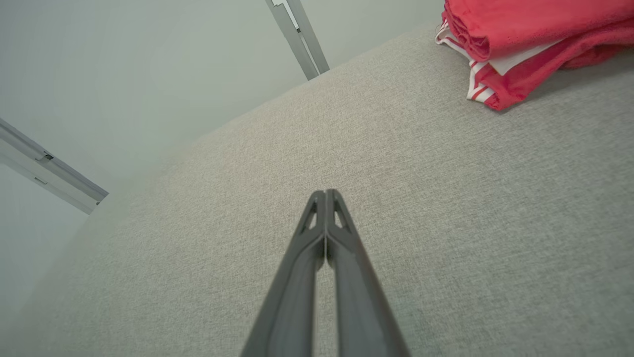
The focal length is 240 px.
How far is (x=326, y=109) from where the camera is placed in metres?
0.311

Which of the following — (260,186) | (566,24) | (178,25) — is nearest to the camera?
(566,24)

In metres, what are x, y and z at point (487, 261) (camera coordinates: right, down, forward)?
(0.099, 0.049, 0.138)

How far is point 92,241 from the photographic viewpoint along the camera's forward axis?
0.402m

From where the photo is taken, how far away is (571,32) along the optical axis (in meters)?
0.151

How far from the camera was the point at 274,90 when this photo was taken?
0.760 meters

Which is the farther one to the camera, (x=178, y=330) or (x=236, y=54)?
(x=236, y=54)

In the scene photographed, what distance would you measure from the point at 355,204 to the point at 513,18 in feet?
0.625

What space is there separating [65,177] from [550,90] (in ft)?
4.332

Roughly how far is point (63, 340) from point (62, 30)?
30.52 inches

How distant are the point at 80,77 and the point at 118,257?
70.6 centimetres

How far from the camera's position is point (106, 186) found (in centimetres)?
99.0

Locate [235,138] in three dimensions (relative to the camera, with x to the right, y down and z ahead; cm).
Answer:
(-12.8, -6.1, 38.9)

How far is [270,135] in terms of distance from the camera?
1.096 ft

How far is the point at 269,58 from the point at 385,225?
67.1cm

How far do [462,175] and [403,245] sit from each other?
67mm

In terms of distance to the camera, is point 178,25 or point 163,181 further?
point 178,25

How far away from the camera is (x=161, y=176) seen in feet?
1.423

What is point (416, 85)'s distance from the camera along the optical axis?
0.260 m

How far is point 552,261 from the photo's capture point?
0.409ft

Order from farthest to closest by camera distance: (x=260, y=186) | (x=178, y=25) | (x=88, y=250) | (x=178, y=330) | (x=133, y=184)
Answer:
1. (x=178, y=25)
2. (x=133, y=184)
3. (x=88, y=250)
4. (x=260, y=186)
5. (x=178, y=330)

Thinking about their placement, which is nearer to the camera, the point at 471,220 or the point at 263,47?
the point at 471,220

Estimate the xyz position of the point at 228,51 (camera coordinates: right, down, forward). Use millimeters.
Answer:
(-245, -351, 681)
